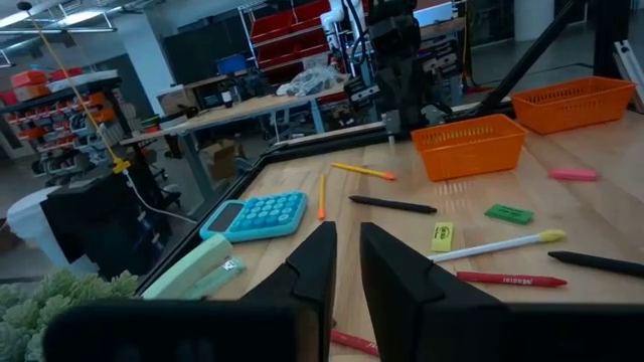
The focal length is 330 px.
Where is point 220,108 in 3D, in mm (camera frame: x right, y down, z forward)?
(-1004, -737, 3165)

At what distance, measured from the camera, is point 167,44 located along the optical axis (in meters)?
4.543

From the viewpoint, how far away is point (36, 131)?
3102 millimetres

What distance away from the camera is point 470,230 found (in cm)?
37.5

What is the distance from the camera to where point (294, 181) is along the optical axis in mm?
657

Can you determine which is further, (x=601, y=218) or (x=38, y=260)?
(x=38, y=260)

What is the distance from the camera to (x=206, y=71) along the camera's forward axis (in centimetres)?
471.2

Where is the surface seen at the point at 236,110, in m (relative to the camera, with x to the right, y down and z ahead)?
(-0.765, -0.648, 2.862)

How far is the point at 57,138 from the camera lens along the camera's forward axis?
3126 mm

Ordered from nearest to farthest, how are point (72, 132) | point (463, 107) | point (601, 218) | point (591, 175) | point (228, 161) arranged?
1. point (601, 218)
2. point (591, 175)
3. point (463, 107)
4. point (72, 132)
5. point (228, 161)

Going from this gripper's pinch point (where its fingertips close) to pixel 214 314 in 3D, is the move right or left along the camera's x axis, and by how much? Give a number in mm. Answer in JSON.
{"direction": "left", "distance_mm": 22}

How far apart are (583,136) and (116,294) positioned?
0.655m

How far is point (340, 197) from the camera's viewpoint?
533 mm

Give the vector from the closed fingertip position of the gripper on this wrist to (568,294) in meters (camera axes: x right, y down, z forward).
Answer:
(0.194, 0.073, 0.160)

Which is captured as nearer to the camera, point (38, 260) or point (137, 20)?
point (38, 260)

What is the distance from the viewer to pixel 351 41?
2.480m

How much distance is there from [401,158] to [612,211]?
32.5cm

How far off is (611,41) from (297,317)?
2.660 feet

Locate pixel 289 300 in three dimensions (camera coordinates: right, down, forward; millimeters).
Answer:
(-6, 21, 59)

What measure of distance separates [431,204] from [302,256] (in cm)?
39.9

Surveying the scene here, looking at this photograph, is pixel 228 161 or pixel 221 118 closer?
pixel 221 118

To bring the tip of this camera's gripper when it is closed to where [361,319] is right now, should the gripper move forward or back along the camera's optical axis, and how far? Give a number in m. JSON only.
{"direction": "forward", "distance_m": 0.190}

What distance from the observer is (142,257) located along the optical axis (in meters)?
2.304

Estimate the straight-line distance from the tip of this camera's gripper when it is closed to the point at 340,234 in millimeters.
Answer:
329

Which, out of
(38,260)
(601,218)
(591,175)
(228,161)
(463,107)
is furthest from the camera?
(228,161)

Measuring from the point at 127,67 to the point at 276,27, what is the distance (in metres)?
2.198

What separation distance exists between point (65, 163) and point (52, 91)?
70.9cm
